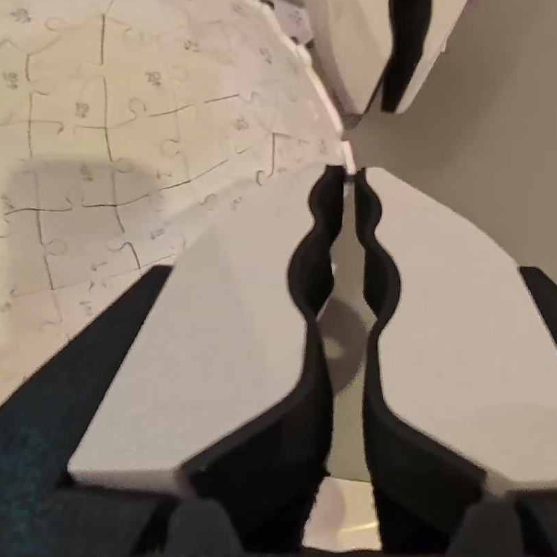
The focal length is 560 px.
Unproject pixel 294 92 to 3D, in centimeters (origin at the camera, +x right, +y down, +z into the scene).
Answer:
(0.5, -5.0, 14.4)

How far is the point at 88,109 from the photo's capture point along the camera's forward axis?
0.173 m

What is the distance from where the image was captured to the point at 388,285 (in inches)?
3.67

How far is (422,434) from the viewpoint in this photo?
2.70 inches

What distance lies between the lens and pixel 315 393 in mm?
75

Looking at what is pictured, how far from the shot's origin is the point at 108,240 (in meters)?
0.185

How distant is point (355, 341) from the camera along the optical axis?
0.210 m

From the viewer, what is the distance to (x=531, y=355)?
0.076 metres

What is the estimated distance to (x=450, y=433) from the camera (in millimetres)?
68

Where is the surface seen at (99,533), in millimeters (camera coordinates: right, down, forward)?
(-17, 26, 64)

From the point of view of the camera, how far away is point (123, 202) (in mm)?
185
